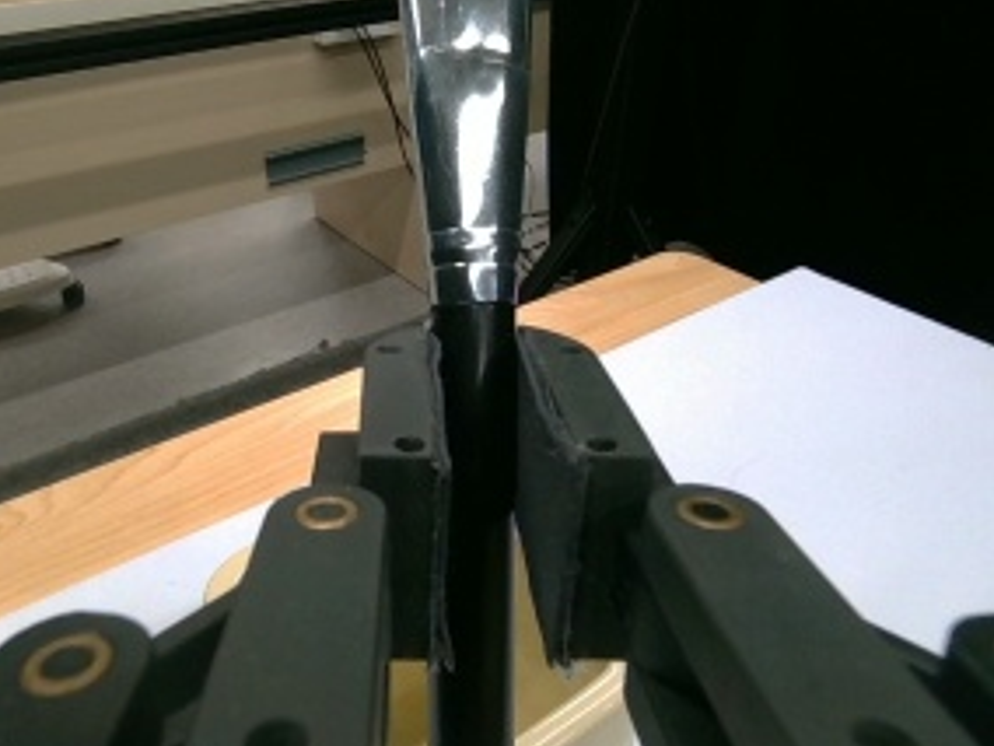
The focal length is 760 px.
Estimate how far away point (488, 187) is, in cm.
8.7
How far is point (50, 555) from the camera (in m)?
0.35
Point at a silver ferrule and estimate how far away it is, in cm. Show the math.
Pixel: (463, 8)
Edge pixels: (418, 138), (523, 138)
Size in pixels = 523 − 418 = 105 px
Physical size ≈ 1.3 cm
Depth = focal length × physical size / size in pixels = 760 × 1.3 / 105 = 9.4 cm
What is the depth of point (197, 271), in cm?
195.2
